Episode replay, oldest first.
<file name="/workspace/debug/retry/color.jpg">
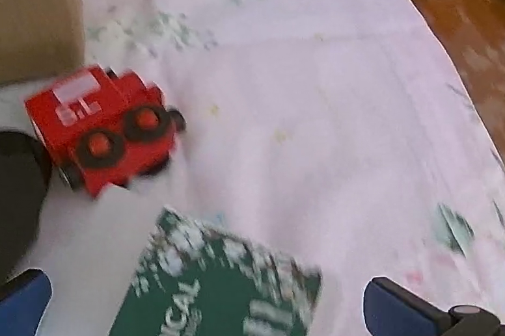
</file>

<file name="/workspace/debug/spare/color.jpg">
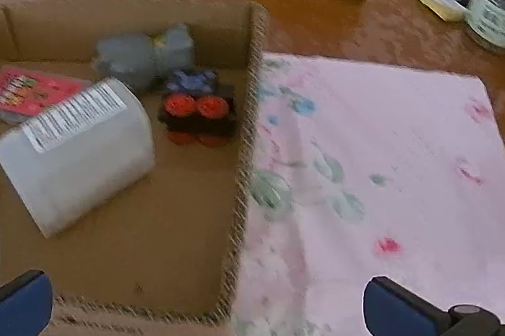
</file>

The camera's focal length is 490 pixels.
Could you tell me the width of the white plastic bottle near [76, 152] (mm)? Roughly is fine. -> approx. 82 mm
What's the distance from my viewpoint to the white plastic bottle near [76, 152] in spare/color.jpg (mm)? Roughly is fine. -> approx. 246 mm
